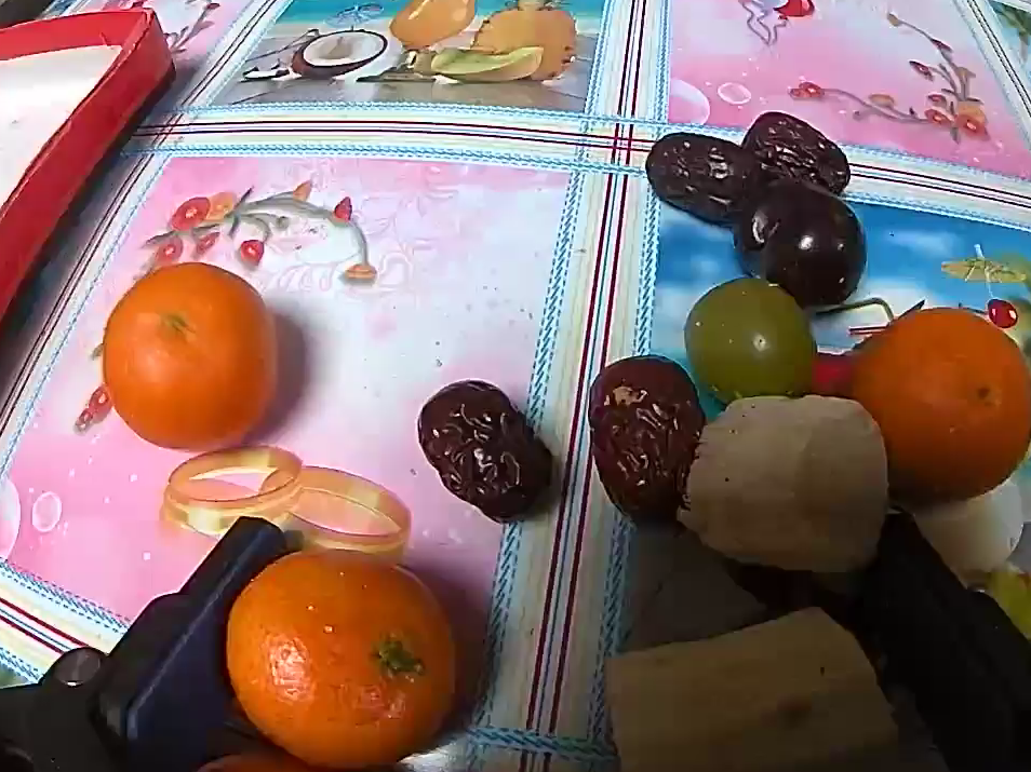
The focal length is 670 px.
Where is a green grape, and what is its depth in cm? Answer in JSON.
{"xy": [749, 340], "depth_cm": 11.4}
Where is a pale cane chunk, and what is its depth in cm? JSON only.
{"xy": [749, 714], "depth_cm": 7.3}
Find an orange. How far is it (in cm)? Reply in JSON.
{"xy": [339, 662], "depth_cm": 7.6}
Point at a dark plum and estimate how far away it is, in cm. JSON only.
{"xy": [802, 244], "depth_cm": 12.4}
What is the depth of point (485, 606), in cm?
10.7
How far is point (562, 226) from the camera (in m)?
0.15
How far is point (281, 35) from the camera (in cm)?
21.0
